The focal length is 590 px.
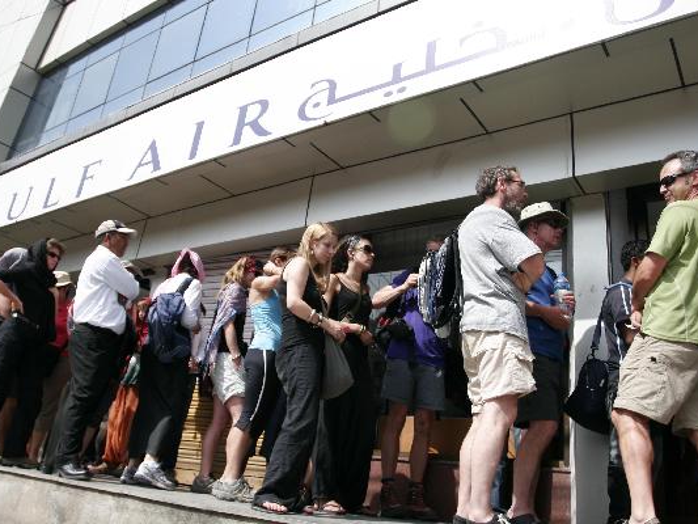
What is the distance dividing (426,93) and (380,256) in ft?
5.81

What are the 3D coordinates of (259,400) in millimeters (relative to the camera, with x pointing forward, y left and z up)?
(3684, 561, -869)

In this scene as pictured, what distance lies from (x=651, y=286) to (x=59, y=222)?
7539 mm

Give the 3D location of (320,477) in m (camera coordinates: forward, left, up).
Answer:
(3.49, 0.17, -1.28)

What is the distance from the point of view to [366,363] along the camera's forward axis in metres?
3.82

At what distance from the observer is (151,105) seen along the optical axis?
7.37 meters

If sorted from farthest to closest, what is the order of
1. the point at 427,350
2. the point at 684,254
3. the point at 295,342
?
the point at 427,350 > the point at 295,342 > the point at 684,254

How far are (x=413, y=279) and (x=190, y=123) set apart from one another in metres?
3.67

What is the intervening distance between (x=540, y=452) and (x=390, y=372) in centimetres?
104

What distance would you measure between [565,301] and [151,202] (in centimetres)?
527

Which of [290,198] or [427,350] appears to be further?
[290,198]

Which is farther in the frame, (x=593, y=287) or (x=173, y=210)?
(x=173, y=210)

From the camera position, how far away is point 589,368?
3655 millimetres

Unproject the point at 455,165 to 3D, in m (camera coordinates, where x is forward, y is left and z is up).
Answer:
(5.25, -0.94, 0.86)

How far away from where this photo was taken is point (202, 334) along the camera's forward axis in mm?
5156

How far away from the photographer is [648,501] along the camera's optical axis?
249cm

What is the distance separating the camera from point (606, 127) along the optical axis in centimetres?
456

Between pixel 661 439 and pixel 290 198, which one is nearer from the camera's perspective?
pixel 661 439

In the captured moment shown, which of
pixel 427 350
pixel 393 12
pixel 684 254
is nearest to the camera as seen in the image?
pixel 684 254

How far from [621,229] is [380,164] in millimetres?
2238

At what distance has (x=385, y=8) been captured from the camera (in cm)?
535

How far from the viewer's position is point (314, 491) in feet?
11.4

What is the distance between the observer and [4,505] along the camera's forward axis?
3.97 metres
